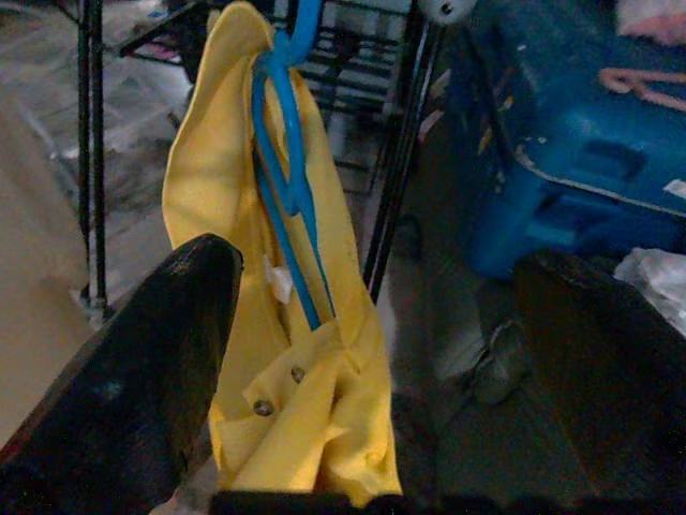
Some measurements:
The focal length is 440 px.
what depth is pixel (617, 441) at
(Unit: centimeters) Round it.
approximately 7 cm
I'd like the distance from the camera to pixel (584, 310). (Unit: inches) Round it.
approximately 3 in
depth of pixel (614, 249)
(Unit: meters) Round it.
approximately 0.52 m
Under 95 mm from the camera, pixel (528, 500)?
yep
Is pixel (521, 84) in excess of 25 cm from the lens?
yep
